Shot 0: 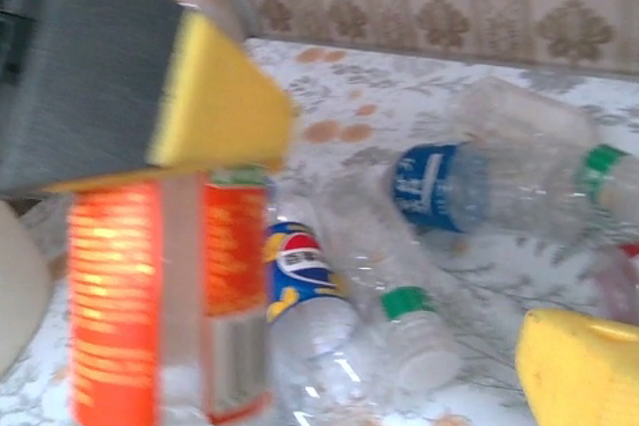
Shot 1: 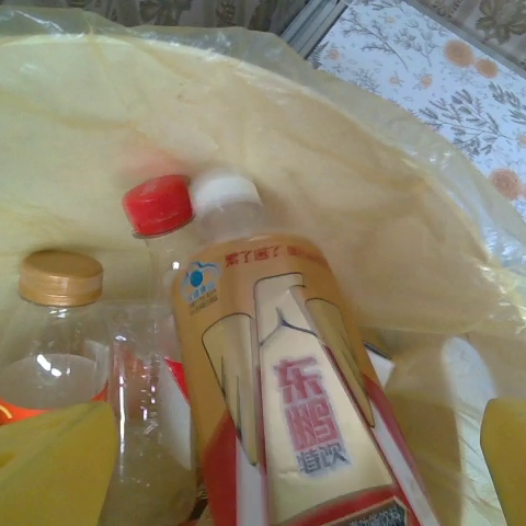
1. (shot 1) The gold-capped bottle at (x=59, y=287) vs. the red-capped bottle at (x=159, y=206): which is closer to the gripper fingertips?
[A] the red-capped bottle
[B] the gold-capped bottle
A
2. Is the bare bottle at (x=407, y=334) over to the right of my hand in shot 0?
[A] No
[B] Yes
B
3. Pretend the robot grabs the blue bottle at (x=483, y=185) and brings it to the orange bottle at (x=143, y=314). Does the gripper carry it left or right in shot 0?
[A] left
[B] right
A
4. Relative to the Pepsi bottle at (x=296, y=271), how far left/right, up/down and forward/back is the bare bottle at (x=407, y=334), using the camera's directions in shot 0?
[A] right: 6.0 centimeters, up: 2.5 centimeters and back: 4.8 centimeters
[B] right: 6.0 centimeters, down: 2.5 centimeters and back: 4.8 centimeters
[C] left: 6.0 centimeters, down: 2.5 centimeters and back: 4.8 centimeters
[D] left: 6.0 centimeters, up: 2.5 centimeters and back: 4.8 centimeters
B
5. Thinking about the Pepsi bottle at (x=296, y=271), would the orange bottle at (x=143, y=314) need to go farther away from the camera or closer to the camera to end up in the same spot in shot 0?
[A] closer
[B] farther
B
